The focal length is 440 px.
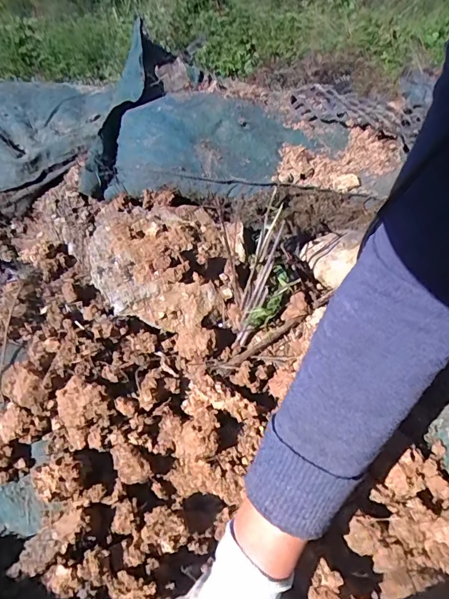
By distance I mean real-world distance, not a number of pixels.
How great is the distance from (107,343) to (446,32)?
233.9 cm

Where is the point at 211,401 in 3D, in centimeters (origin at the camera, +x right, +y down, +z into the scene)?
(-1.4, 11.2, 48.3)

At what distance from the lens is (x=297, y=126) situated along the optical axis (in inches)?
25.68

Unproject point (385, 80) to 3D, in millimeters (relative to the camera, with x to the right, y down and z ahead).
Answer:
(734, -1003, 1995)

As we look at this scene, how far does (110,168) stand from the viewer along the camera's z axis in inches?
25.17

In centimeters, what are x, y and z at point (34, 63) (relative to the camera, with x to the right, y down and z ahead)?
(-66.8, -82.9, 152.0)

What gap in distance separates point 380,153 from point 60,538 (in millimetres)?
618

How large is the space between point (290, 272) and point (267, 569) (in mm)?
368

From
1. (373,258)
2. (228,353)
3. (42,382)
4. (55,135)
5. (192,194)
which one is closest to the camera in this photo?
(373,258)

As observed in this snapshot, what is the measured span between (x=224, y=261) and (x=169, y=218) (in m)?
0.097

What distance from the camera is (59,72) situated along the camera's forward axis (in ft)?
5.304

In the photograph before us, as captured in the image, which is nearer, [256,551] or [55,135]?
[256,551]

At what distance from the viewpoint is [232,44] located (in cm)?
184.0

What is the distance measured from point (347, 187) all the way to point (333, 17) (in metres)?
1.704

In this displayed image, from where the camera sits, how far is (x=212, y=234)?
0.600 metres

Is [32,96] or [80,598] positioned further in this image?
[32,96]

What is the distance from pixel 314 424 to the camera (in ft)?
1.008

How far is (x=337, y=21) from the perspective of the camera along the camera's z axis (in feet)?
6.292

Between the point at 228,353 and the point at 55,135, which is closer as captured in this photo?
the point at 228,353

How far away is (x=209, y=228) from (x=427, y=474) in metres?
0.391

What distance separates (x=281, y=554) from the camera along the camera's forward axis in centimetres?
31.3

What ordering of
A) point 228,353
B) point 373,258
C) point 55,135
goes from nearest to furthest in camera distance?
point 373,258
point 228,353
point 55,135

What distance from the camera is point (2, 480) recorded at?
0.450 metres
